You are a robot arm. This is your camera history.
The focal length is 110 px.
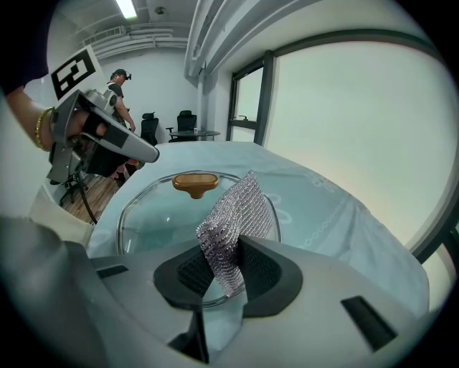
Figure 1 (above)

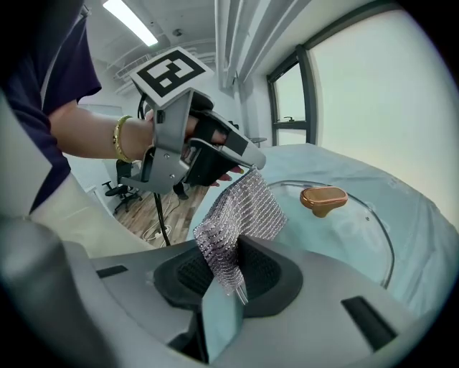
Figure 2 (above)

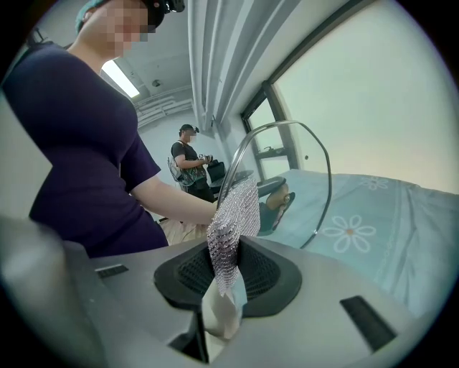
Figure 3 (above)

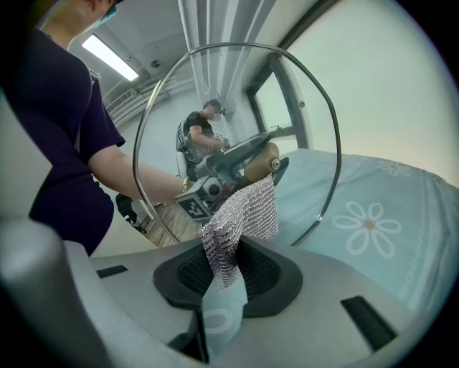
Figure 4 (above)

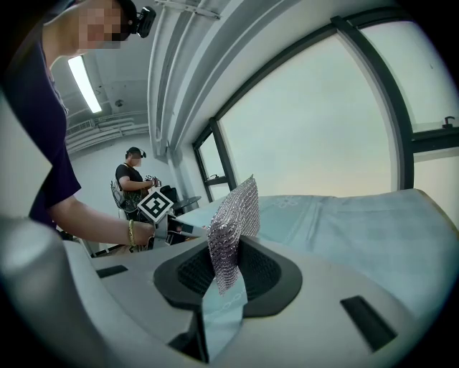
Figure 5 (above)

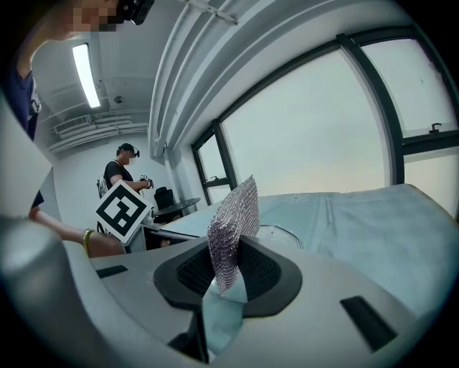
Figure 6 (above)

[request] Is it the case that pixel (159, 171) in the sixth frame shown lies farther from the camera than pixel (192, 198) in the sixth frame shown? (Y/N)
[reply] Y
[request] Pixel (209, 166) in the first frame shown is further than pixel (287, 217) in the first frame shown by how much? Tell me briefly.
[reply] 184 millimeters behind.
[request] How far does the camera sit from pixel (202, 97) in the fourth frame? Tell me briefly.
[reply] 1871 millimeters or so.
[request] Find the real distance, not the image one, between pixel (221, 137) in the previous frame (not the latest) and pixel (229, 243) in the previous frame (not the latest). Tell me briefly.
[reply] About 1574 millimeters apart.
